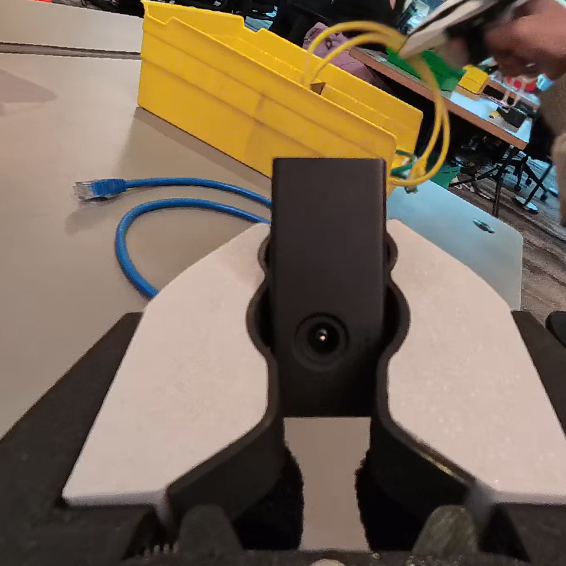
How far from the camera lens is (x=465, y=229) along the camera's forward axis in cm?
60.7

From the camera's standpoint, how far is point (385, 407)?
73 mm

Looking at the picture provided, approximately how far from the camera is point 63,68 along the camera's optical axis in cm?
53.0

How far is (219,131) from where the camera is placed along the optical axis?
49.1cm

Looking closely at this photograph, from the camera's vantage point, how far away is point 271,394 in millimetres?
77

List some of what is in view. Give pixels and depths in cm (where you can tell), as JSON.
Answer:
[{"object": "blue ethernet cord", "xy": [123, 233]}, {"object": "yellow bin", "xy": [259, 98], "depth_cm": 45.4}, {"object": "yellow cord", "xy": [438, 122]}]

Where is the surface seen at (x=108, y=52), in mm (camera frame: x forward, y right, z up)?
(630, -222, 302)

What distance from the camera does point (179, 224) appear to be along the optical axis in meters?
0.366

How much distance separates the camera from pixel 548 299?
7.684ft

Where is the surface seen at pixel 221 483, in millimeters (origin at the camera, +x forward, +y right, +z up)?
(69, -8, -28)

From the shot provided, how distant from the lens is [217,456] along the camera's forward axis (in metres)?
0.069
